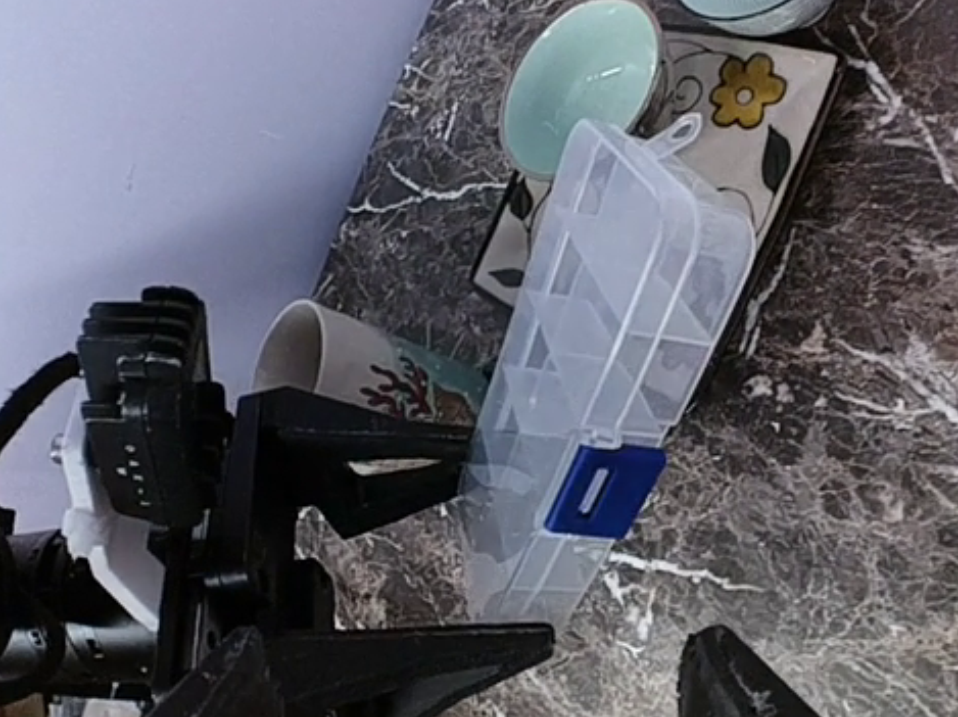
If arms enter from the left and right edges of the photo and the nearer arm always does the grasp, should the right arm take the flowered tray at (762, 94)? Yes.
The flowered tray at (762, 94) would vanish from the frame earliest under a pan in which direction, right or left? Left.
